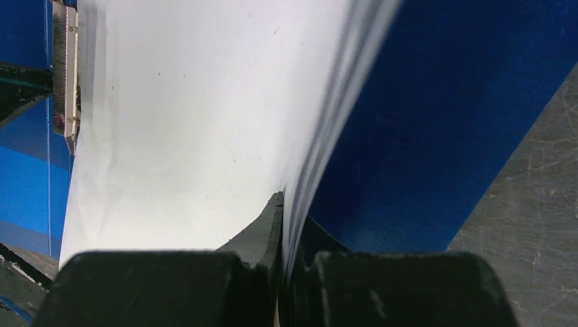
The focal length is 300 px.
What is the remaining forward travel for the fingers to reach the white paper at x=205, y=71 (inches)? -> Roughly 2.0in.
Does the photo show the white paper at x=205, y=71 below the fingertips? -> No.
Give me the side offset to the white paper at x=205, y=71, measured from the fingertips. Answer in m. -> Close to 0.041m to the left.
